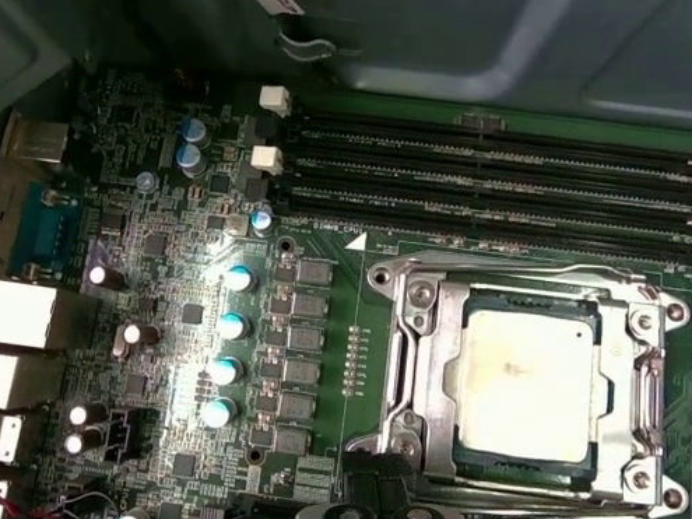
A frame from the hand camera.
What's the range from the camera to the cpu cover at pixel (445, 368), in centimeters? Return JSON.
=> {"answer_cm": 16.9}
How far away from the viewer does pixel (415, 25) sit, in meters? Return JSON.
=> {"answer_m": 0.158}
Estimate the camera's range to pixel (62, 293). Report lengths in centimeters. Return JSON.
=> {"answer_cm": 15.4}
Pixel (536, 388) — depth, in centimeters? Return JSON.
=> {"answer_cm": 16.7}
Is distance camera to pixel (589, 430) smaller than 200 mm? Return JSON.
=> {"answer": true}
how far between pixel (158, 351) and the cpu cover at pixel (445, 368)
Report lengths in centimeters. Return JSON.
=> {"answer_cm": 9.0}
